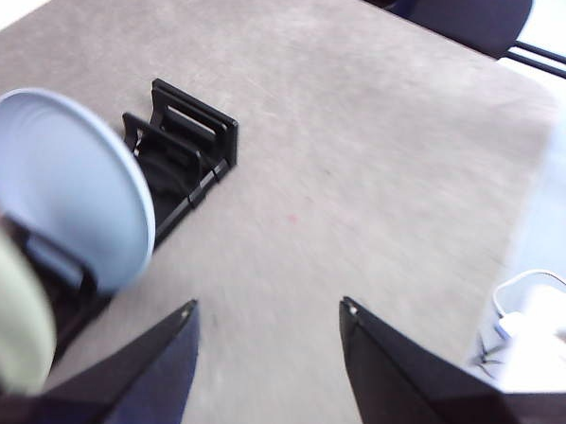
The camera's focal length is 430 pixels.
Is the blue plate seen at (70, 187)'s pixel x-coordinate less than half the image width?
Yes
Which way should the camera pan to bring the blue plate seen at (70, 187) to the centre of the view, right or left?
Left
